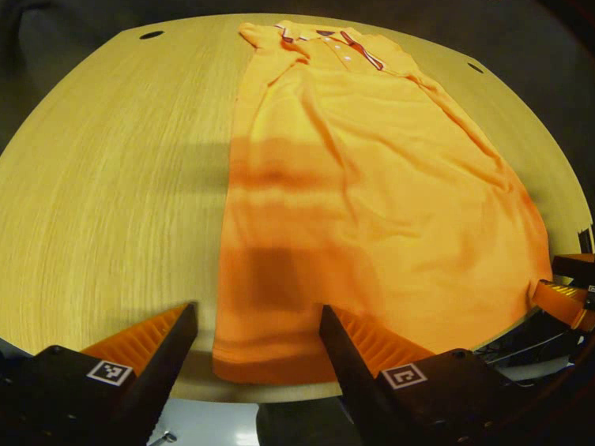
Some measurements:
Q: What distance separates the point at (260, 172) from the camera (centimetres)?
A: 18.6 cm.
Q: For this image, determine the depth of the wooden table located at (94, 187). Use centimetres.
A: 16.4 cm.
Q: Estimate depth: the orange polo shirt located at (353, 180). Use centimetres.
A: 19.1 cm.
Q: From the camera's point of view, is the point at (461, 170) or the point at (65, 227) farther away?
A: The point at (461, 170).
Q: Range to the point at (113, 177) (centimetres)?
A: 17.1 cm.
Q: Which of the point at (118, 359) and the point at (110, 168) is the camera farther from?
A: The point at (110, 168).
Q: Range to the point at (433, 145) (centimetres)?
A: 22.6 cm.
Q: how far is the point at (118, 359) from the wooden table located at (94, 187) in real life
Use centimetres.
A: 17.2 cm.
